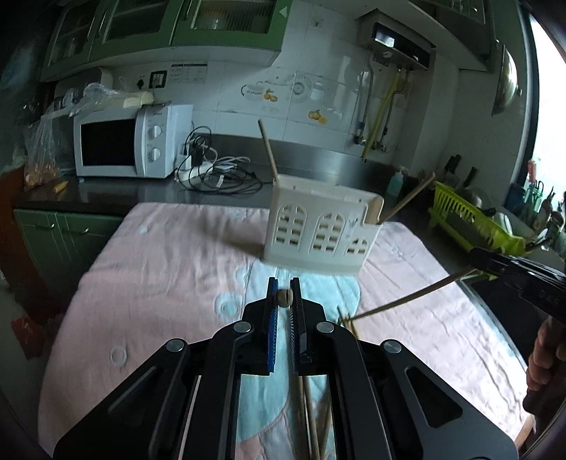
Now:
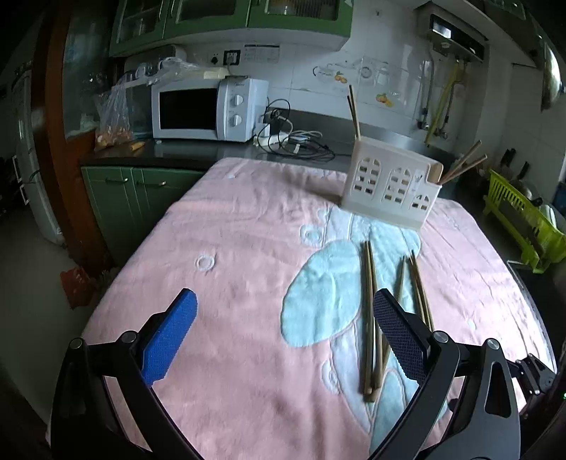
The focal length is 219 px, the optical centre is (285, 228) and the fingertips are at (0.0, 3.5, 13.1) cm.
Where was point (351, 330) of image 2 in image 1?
[280, 422]
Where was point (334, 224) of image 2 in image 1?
[255, 287]
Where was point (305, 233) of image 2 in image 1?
[220, 306]
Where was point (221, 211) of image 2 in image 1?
[130, 284]
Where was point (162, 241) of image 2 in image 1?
[76, 327]
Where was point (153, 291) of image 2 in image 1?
[77, 389]
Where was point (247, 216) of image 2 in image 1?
[155, 289]
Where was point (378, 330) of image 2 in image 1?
[310, 416]
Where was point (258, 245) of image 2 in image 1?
[167, 331]
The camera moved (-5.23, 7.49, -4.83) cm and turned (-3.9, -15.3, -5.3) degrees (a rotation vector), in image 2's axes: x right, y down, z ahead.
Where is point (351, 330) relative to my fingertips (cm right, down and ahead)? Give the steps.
Same point in image 1: (280, 422)
Lens distortion: too large to triangulate
Depth by eye: about 21.8 cm
Right of the camera: about 7.4 cm
Down from the camera: about 11.4 cm
From the fingertips = (right, down, depth) - fingertips = (7.4, 11.4, 21.8) - (0.0, 3.5, 13.1) = (7.4, 7.9, 8.7) cm
Between the fingers? no
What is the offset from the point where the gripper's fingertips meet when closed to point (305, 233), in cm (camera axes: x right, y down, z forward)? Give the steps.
Same point in image 1: (220, 306)
Lens distortion: too large to triangulate
Depth by eye: about 34.8 cm
Right of the camera = (x - centre x) * depth / focal length = (305 - 285) * 34.8 / 219 = 3.2 cm
Down from the camera = (y - centre y) * depth / focal length = (233 - 228) * 34.8 / 219 = 0.8 cm
From the fingertips = (right, down, depth) - fingertips = (3.2, 0.8, 34.8) - (0.0, 3.5, 13.1) = (3.2, -2.7, 21.7) cm
Between the fingers? no
